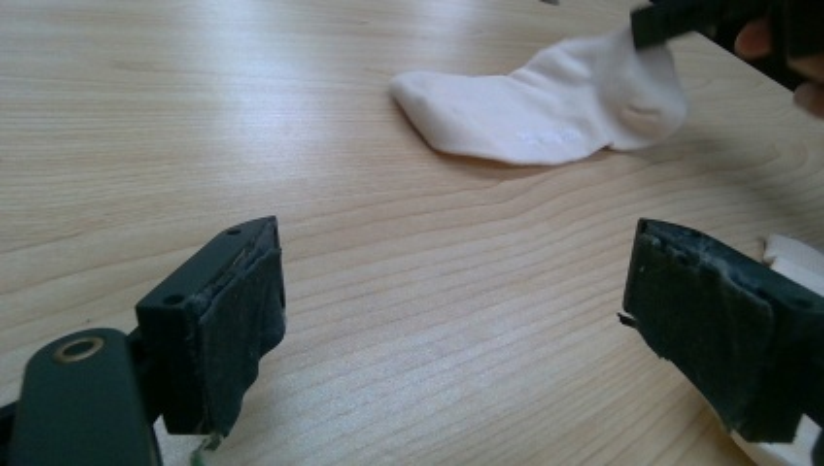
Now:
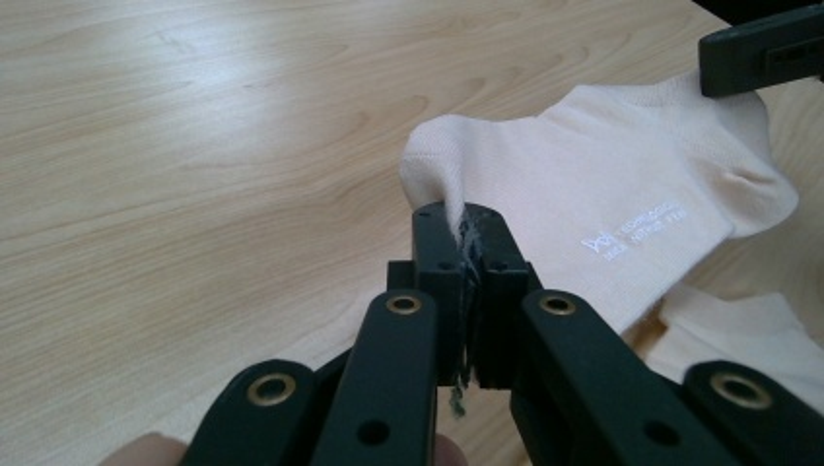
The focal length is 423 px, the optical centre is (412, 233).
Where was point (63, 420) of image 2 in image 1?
[292, 187]
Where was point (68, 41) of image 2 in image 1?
out of view
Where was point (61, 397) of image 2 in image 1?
[289, 174]
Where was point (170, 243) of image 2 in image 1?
[361, 108]
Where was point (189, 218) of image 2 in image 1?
[374, 98]
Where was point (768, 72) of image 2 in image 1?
moved
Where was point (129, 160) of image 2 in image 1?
[327, 54]
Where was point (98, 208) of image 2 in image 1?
[307, 75]
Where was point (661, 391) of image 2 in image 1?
on the gripper
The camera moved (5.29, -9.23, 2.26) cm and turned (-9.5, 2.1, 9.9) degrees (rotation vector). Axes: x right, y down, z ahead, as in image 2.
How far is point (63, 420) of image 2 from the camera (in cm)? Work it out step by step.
In image 1: (292, 187)
Lens distortion: small
Without the rotation = (292, 187) rotated by (9.5, -2.1, -9.9) degrees = (259, 137)
Parallax in y = 137 - 420 = -283 px
Pixels from centre = 137 - 233 = -96 px
Depth = (focal length × move down - pixels from centre × move ahead) / parallax = (423 × (-9.23) - (-96) × 2.26) / (-283) = (-3904.29 - (-216.96)) / (-283) = -3687.33 / (-283) = 13.0 cm
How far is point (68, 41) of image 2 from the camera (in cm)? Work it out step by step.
In image 1: out of view, so can't triangulate
Estimated depth ≈ 22.2 cm
